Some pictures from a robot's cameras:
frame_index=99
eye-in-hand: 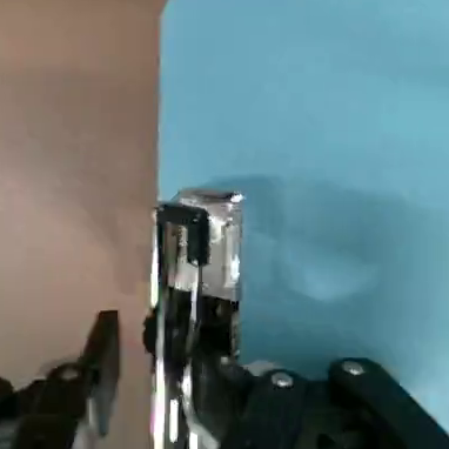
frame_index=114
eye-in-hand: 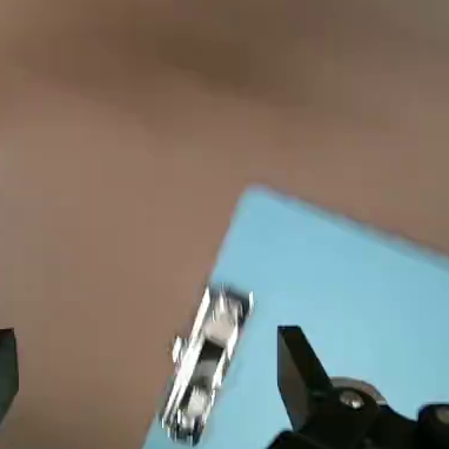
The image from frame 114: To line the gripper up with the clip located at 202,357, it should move 2 centimetres to the right and 7 centimetres down.
